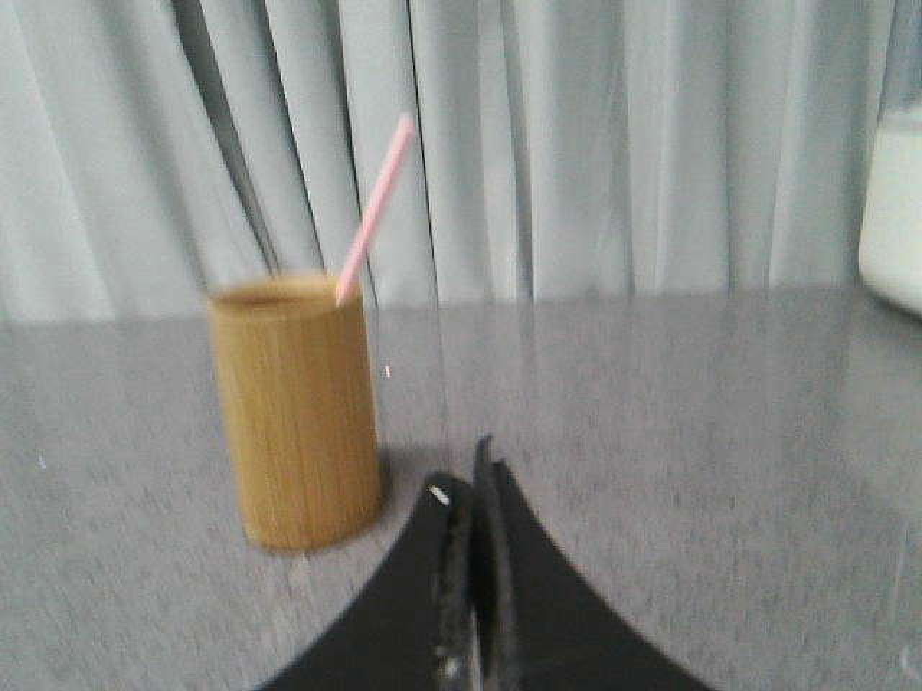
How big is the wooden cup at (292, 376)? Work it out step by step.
Physical span ≈ 15.3 cm
Endpoints: (281, 276), (313, 548)
Apparent span = √((313 - 281)² + (548 - 276)²) = 274 px
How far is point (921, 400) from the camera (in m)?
0.494
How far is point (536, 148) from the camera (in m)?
0.728
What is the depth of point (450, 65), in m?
0.706
